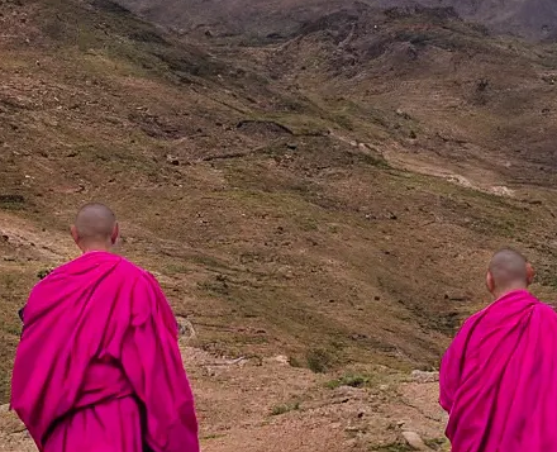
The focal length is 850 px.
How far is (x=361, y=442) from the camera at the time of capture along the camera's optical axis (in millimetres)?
9497

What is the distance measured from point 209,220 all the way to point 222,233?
0.85 meters

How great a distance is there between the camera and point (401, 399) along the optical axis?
11.1 m

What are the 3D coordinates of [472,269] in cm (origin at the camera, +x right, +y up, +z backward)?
(547, -123, -2357)

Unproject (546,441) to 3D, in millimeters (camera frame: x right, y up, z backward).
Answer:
(1550, -1254, -4824)

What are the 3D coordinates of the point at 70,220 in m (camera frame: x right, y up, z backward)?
(-5.11, 0.16, -22.49)

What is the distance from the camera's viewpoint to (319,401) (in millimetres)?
11521

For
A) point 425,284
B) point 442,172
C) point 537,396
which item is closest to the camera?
point 537,396

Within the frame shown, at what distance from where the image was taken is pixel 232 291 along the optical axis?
18.3 metres

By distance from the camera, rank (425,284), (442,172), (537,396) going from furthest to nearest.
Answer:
(442,172)
(425,284)
(537,396)

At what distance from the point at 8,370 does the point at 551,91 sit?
45.0m

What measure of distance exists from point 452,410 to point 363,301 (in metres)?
14.7

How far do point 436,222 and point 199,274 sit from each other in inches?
411

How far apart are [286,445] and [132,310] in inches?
197

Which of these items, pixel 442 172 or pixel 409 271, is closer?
pixel 409 271

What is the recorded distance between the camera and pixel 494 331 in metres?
5.16

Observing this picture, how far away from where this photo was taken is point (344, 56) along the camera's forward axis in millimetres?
63890

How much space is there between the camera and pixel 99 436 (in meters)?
5.40

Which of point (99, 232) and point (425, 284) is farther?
point (425, 284)

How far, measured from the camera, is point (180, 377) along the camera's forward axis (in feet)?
18.3

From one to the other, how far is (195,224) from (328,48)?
45699 mm

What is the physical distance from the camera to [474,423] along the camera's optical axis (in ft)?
16.6

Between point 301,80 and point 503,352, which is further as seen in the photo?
point 301,80
